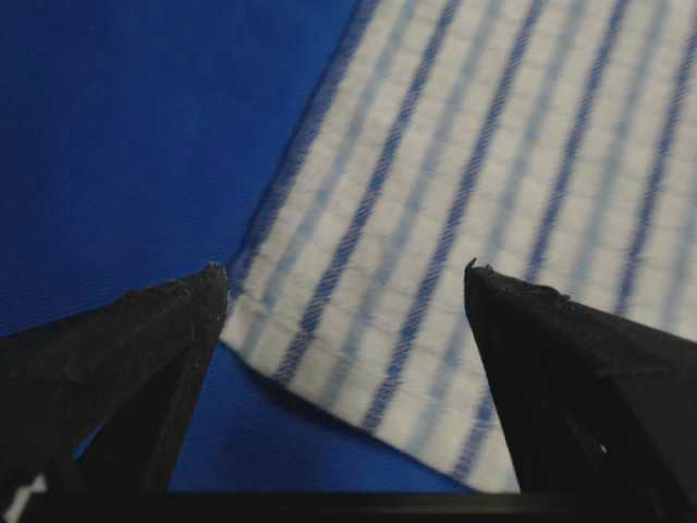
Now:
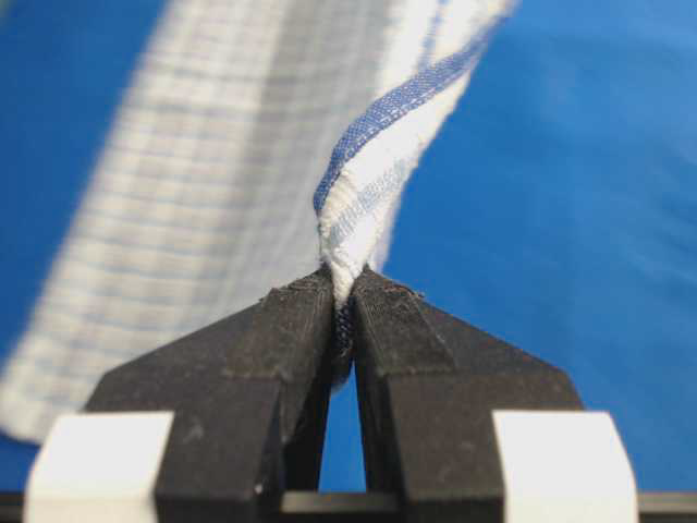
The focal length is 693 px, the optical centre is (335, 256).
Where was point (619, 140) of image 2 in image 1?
out of view
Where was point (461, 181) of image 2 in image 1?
out of view
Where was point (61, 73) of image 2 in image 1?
out of view
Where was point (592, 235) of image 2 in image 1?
out of view
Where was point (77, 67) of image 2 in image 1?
out of view
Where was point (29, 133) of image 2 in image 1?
out of view
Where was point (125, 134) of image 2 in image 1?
out of view
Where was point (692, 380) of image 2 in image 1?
out of view
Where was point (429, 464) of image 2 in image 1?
on the gripper
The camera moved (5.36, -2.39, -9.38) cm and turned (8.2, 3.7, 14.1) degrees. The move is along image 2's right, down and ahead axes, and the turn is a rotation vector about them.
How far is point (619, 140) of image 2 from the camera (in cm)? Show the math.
Same point in image 1: out of view, so can't triangulate
Estimated depth ≈ 33.7 cm
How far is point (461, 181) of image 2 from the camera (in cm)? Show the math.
Same point in image 1: out of view, so can't triangulate
Estimated depth ≈ 33.5 cm
